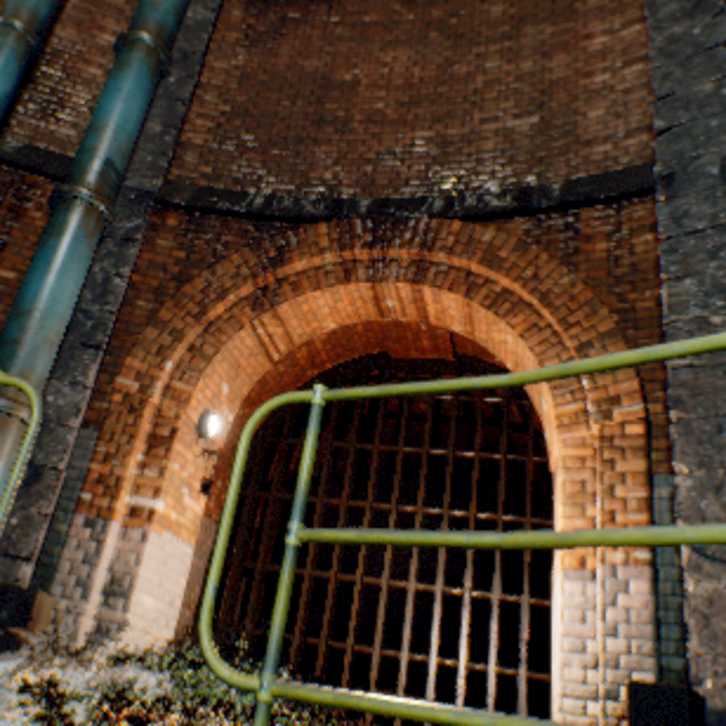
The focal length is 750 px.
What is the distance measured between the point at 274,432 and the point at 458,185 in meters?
4.15

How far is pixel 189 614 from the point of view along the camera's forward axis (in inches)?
340

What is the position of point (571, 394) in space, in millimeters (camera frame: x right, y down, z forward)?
(1624, 231, 6151)

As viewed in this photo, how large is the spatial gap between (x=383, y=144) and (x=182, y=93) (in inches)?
91.2

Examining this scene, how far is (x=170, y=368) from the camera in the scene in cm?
689

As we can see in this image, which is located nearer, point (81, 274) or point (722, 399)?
point (722, 399)

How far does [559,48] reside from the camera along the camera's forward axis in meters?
7.95

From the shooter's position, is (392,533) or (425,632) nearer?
(392,533)

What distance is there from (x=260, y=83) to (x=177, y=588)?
5.58 meters

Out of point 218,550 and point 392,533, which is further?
point 218,550

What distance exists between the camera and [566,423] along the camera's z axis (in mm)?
6070

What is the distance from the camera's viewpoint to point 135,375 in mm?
6709

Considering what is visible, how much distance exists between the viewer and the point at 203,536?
887 centimetres

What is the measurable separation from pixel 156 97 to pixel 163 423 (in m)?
3.72

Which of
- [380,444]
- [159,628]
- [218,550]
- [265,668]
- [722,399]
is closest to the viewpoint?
[265,668]

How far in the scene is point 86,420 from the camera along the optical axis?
21.7 ft

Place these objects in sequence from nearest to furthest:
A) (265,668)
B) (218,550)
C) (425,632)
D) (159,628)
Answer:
(265,668) < (218,550) < (159,628) < (425,632)

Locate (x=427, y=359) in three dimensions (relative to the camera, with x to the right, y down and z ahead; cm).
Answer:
(78, -7, 971)

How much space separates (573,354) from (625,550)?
61.6 inches

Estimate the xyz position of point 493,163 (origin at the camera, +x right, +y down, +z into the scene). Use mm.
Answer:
(1275, -2009, 7540)

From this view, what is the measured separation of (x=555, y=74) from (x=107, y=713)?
7139mm

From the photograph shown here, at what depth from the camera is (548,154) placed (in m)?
7.36

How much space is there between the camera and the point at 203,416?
7003 millimetres
